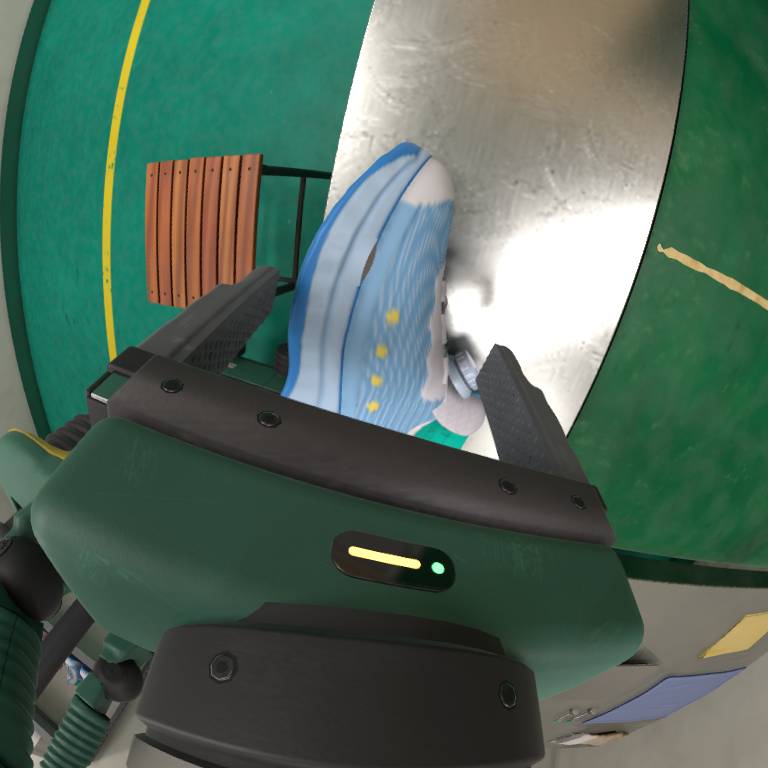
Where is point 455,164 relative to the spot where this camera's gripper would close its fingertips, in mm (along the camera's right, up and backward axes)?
(48, 118, -36)

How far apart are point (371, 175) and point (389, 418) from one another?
0.461ft

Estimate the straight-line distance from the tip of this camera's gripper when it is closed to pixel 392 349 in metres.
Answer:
0.02

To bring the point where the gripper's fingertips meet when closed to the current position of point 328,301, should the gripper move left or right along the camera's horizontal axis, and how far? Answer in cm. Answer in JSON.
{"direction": "left", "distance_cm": 2.6}

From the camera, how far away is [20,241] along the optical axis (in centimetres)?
132.9

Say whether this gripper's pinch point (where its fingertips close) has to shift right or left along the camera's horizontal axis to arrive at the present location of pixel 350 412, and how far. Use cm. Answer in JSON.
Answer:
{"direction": "left", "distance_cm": 2.0}

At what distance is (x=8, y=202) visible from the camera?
3.835ft

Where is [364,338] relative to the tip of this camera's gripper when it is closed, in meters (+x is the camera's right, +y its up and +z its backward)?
(-0.010, -0.005, -0.010)

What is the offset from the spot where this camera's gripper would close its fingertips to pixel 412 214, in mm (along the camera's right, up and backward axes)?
(14, 53, 16)

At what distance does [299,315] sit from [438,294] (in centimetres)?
7.3

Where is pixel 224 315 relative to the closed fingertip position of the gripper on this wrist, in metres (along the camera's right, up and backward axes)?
(-0.053, -0.006, 0.067)

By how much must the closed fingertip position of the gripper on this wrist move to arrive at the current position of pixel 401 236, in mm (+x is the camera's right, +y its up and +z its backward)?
(9, 41, 15)

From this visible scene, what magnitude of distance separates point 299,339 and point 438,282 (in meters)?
0.08

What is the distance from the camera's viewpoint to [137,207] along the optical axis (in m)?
1.12

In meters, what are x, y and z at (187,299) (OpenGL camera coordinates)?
(-0.423, 0.182, -0.724)

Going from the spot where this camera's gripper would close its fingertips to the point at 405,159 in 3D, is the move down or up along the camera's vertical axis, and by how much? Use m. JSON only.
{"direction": "up", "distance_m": 0.084}

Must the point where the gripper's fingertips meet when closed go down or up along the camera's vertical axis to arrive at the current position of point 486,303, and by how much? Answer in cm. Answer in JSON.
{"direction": "up", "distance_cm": 2.9}

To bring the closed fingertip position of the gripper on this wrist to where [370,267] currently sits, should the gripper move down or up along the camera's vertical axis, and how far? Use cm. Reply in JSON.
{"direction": "up", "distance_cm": 2.6}

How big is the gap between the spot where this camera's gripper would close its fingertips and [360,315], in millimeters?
13

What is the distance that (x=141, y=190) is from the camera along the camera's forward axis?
108.5cm
